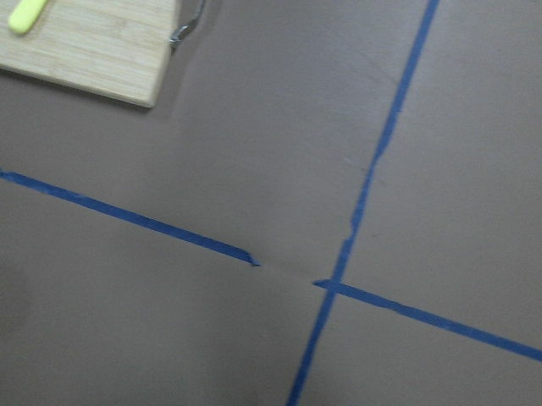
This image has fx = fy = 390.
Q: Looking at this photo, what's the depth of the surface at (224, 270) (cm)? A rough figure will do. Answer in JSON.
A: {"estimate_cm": 37}
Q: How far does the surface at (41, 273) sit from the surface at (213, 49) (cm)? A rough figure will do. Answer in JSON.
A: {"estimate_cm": 28}
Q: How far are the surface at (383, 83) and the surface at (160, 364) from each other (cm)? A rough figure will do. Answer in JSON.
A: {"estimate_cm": 34}
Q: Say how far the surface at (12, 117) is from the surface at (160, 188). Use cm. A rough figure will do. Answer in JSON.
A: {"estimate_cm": 17}
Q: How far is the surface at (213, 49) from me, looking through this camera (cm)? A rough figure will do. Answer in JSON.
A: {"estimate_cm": 39}
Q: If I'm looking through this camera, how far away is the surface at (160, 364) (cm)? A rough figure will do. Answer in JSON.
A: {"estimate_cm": 37}
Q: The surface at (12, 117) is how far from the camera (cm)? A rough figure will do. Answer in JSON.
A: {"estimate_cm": 39}
